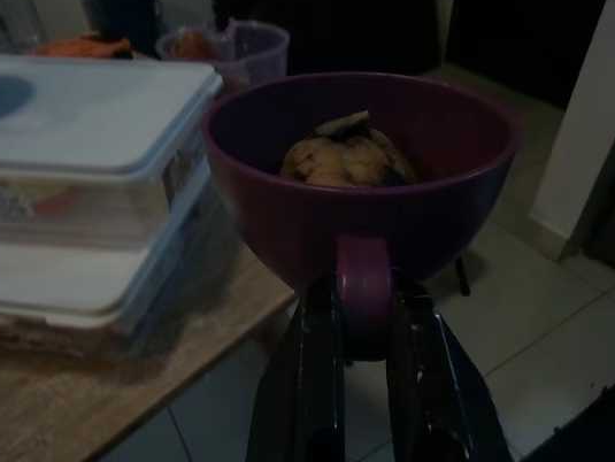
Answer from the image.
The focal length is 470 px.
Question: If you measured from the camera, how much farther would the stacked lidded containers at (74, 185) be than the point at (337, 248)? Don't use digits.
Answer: fourteen centimetres

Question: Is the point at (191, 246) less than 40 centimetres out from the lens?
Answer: yes

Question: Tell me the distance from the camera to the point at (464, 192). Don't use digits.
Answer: ten centimetres

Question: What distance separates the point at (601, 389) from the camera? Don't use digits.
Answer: one hundred two centimetres

